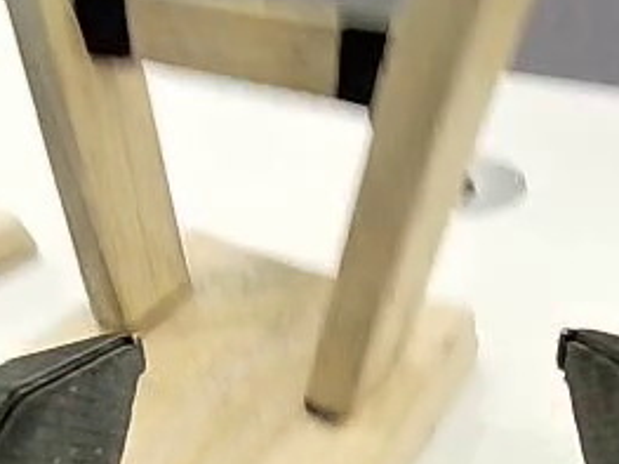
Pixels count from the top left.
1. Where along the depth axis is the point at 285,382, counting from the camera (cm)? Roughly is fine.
About 23 cm.
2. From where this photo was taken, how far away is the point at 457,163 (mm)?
Close to 177 mm.
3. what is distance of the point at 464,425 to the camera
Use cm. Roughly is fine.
Close to 22 cm.
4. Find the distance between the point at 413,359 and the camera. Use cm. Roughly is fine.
Around 23 cm.
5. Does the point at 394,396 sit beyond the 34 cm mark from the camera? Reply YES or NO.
NO.
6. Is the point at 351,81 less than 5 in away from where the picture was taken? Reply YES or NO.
NO.
